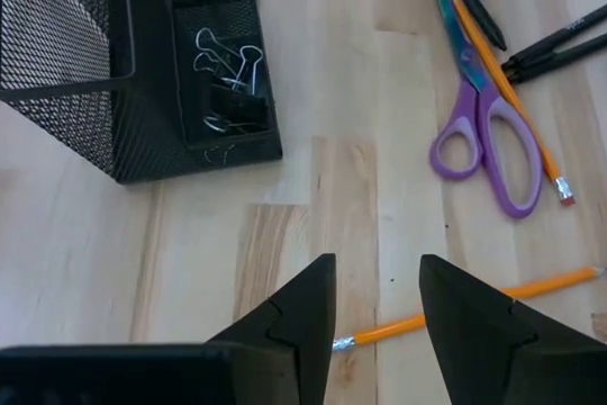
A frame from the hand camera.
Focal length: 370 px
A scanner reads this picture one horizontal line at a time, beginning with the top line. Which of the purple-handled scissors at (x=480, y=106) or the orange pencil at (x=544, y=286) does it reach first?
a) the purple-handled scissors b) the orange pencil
a
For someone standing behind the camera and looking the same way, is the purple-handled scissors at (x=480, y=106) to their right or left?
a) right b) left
a
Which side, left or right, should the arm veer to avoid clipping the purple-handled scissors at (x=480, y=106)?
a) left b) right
a
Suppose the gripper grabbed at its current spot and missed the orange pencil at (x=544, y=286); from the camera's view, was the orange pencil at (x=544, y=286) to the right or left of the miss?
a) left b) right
b
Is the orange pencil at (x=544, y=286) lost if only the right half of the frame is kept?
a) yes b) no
b
